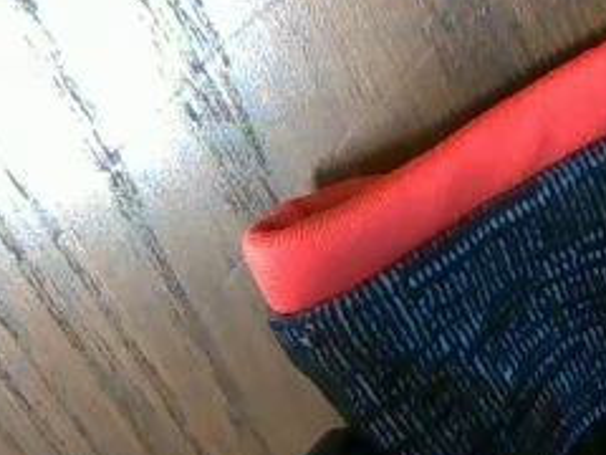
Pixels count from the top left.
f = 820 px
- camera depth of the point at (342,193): 10.0 centimetres
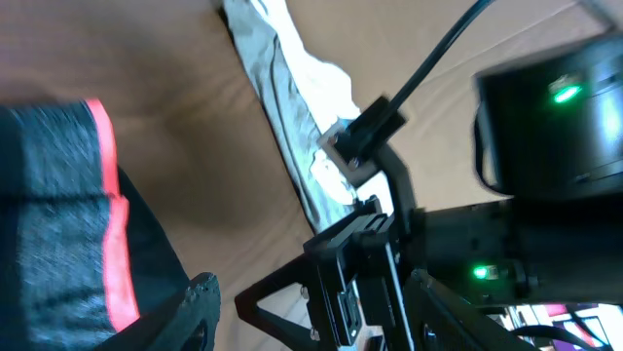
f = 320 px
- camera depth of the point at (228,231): 32.7 centimetres
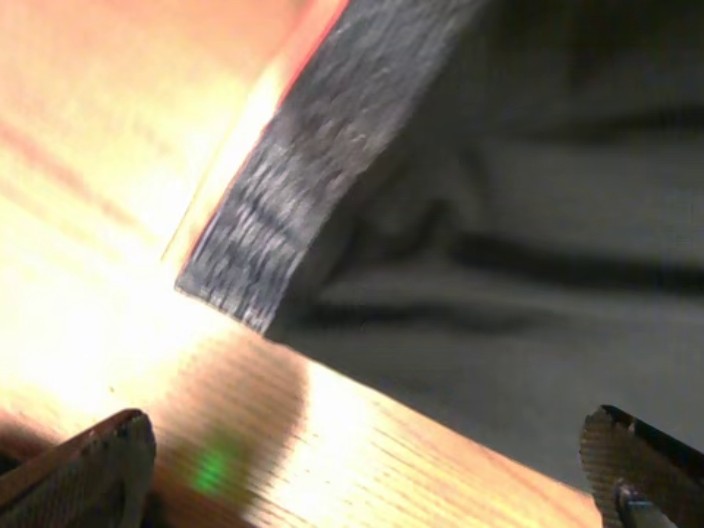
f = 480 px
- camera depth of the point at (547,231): 18.3 centimetres
